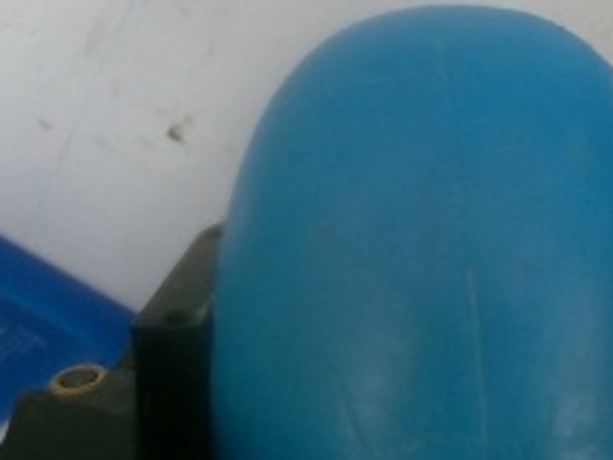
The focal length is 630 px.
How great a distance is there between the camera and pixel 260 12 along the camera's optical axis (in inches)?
10.50

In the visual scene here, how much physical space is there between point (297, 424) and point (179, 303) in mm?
25

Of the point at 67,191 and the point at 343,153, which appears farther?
the point at 67,191

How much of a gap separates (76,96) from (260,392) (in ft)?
0.811

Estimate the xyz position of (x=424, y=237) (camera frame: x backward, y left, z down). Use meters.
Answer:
(-0.069, -0.013, 0.001)

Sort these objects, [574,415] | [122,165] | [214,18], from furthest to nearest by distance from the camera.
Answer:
[122,165]
[214,18]
[574,415]

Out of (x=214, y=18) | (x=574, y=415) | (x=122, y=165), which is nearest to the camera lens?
(x=574, y=415)

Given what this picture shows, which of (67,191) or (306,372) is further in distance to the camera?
(67,191)

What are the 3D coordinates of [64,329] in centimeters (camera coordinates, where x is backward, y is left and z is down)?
(-27.4, 10.1, 4.2)

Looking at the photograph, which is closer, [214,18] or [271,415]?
[271,415]

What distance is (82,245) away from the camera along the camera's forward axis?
0.302m

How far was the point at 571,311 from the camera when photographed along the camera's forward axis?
6.4 cm

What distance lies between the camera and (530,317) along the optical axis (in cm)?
6.3

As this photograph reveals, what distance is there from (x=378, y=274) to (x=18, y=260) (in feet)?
0.871

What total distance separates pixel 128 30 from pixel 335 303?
239 millimetres

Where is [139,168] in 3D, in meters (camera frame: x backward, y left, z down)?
(-0.290, 0.074, -0.028)

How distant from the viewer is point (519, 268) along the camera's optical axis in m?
0.066

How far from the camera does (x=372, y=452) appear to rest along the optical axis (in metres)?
0.061

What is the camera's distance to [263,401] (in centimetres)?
6.8

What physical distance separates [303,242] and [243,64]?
0.704 feet

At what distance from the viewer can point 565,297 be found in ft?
0.210

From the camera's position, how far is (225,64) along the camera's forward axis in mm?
274
